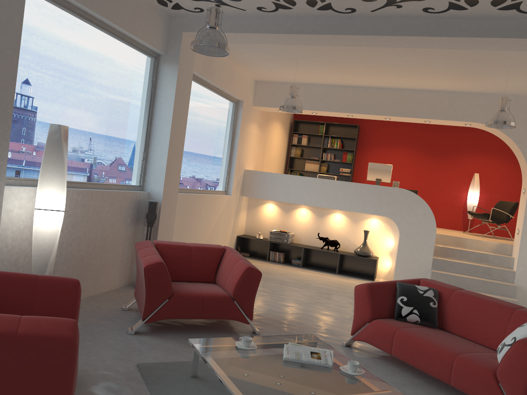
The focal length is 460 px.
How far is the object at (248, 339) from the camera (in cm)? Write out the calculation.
Opposite edges: (235, 344), (256, 345)
Physical span ≈ 15.0 cm
Apparent span = √((256 - 235)² + (345 - 344)²) = 21 px
Depth = focal length × physical span / apparent span = 460 × 15.0 / 21 = 328.6 cm
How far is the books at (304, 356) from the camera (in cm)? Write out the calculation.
Opposite edges: (283, 351), (333, 358)
Physical span ≈ 36.5 cm
Apparent span = √((333 - 283)² + (358 - 351)²) = 50 px
Depth = focal length × physical span / apparent span = 460 × 36.5 / 50 = 335.8 cm
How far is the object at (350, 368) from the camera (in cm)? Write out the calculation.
Opposite edges: (340, 365), (365, 370)
Physical span ≈ 17.2 cm
Apparent span = √((365 - 340)² + (370 - 365)²) = 25 px
Depth = focal length × physical span / apparent span = 460 × 17.2 / 25 = 316.5 cm
